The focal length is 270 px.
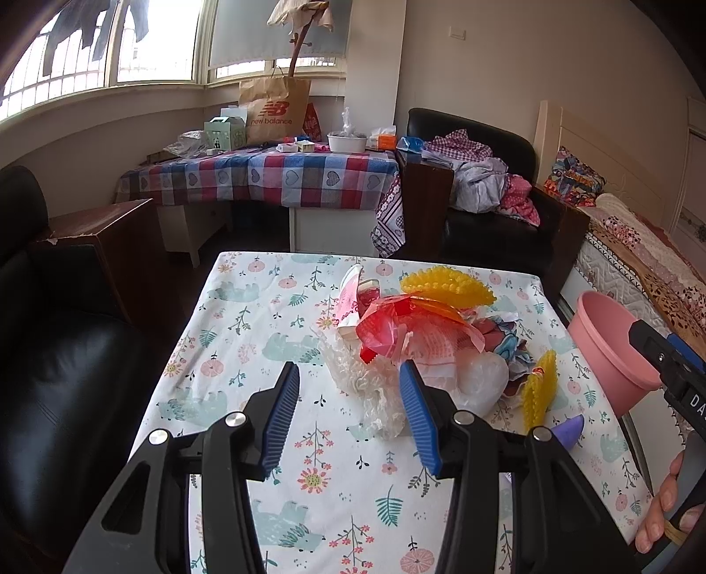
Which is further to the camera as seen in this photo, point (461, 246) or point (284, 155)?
point (461, 246)

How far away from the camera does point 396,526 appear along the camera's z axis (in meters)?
0.140

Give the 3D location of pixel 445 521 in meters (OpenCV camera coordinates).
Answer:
(0.069, 0.162, 0.141)

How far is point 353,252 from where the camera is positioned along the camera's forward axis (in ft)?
3.737

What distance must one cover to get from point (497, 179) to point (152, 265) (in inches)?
50.30

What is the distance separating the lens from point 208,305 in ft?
0.964

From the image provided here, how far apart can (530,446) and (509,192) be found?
1.283 meters

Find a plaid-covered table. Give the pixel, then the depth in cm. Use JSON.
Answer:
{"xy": [264, 177], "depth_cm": 90.9}

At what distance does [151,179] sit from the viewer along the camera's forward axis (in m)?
0.888

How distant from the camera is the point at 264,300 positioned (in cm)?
32.0

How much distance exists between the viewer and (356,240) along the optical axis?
109.9cm

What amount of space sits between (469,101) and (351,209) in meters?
1.101

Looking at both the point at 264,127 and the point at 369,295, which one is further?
the point at 264,127

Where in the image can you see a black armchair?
(53, 379)

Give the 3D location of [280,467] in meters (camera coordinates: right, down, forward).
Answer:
(-0.053, 0.126, 0.172)

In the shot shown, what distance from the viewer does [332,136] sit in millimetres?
1003

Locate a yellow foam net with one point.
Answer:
(450, 287)

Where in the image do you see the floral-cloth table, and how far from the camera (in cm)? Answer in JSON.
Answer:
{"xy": [247, 335], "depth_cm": 27.3}

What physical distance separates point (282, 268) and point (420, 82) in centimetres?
153.0

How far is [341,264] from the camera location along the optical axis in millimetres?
378
